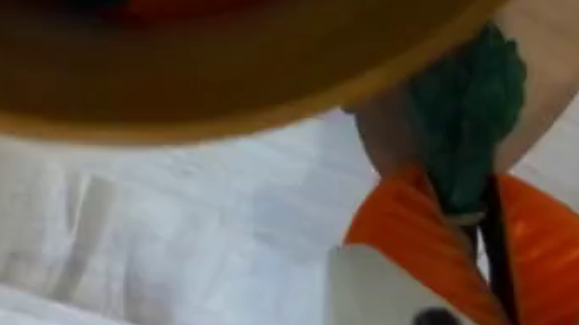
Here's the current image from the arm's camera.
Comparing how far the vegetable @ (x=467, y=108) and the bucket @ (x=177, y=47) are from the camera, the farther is the vegetable.
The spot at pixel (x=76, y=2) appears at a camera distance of 14 cm.
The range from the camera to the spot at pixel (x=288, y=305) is 21 cm.
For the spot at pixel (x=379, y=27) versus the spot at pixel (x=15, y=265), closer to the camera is the spot at pixel (x=379, y=27).
